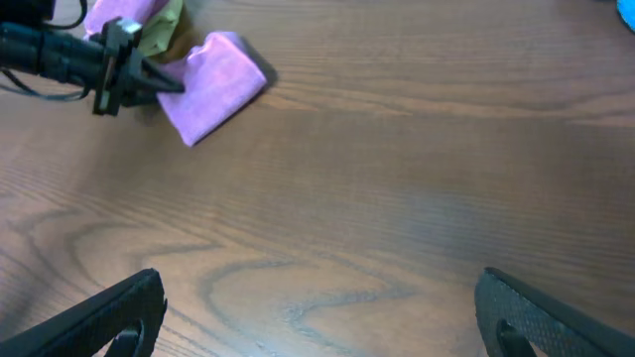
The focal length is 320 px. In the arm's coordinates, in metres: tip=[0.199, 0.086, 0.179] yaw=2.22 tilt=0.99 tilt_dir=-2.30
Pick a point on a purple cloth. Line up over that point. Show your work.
Purple cloth: at (223, 79)
Where the gripper would land: (382, 341)
Offset right in the image ≈ -0.167 m
Offset up in the image ≈ 0.299 m
Image right, in the arm's axes = (cos(yaw), sin(yaw)) = (cos(2.22), sin(2.22)) = (-0.605, 0.797)
Image up, in the arm's axes = (-sin(yaw), cos(yaw)) = (-0.797, -0.605)
Move = offset right · image right + offset up · image up = -0.167 · (-0.605, 0.797) + 0.299 · (-0.797, -0.605) = (-0.137, -0.314) m
Target = tip + move = (0.199, 0.086) + (-0.137, -0.314) = (0.062, -0.228) m
Length of the move = √((-0.137)² + (-0.314)²) = 0.343 m
Lined up before moving (within 0.02 m)? 0.343 ≥ 0.02, so no
